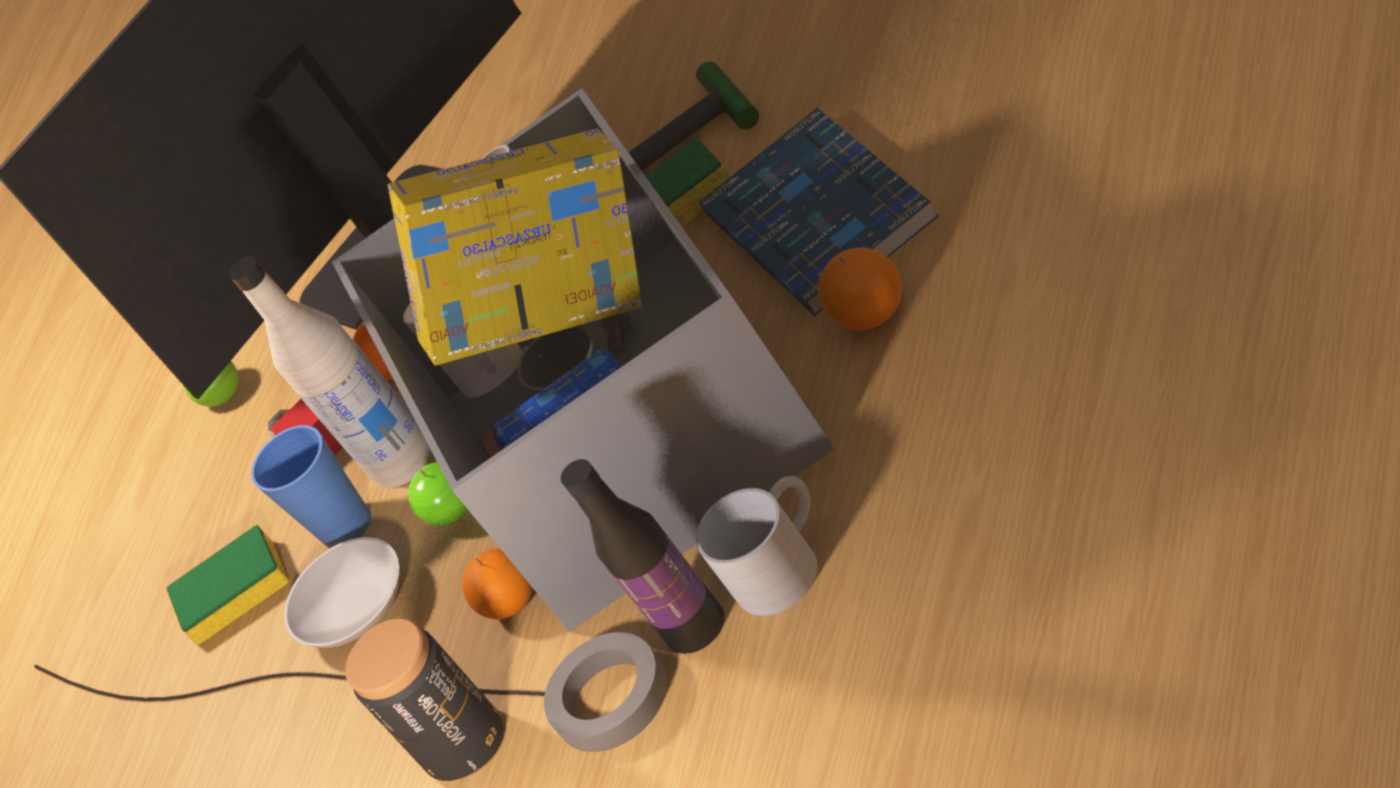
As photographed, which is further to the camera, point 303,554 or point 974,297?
point 303,554

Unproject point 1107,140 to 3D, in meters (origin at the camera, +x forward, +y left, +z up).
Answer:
(2.849, -0.393, 0.244)

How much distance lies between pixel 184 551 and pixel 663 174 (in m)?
0.637

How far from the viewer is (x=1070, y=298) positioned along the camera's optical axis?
273.4 cm

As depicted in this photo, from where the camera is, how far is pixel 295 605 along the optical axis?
291.8cm

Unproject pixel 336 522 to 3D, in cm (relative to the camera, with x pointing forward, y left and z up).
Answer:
(294.8, 36.2, -12.8)

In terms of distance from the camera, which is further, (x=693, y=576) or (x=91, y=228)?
(x=91, y=228)

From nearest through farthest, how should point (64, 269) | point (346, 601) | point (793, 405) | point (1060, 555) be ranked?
point (1060, 555)
point (793, 405)
point (346, 601)
point (64, 269)

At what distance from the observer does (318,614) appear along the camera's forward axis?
9.579ft

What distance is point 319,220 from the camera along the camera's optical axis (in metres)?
3.160

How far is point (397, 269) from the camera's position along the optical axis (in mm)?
2939

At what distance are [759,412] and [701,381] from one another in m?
0.075

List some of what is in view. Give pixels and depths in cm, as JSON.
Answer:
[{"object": "bottle", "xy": [646, 563], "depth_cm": 258.0}]

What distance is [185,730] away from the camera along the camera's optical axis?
2910 mm

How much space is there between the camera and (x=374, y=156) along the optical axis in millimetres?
3192

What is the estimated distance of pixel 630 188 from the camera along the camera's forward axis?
2989 mm

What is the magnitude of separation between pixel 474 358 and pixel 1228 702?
858 mm

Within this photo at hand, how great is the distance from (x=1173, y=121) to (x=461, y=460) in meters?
0.750
